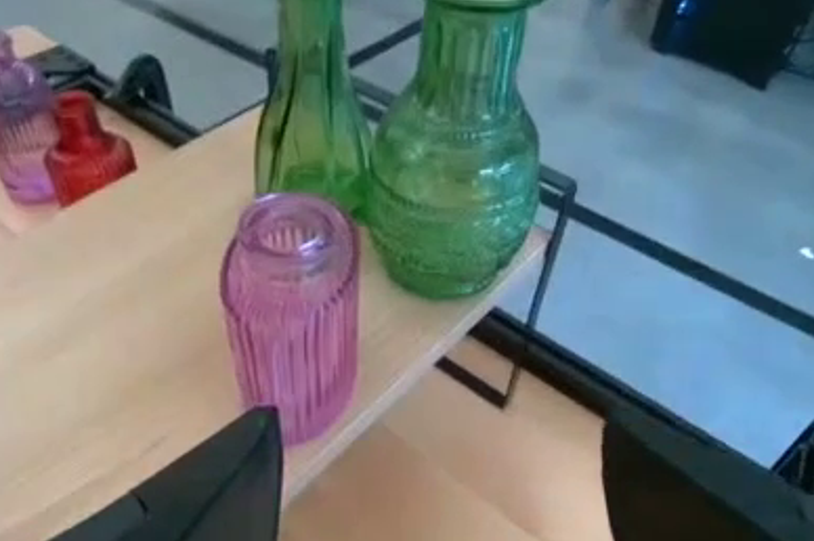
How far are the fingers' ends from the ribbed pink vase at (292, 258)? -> 11.8 cm
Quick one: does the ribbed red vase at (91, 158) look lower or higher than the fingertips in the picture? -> higher
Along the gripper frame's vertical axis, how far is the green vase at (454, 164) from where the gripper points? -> up 2.4 cm
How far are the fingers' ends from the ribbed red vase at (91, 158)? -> 42.9 cm
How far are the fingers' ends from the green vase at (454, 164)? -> 17.0 cm
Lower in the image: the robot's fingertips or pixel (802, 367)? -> the robot's fingertips
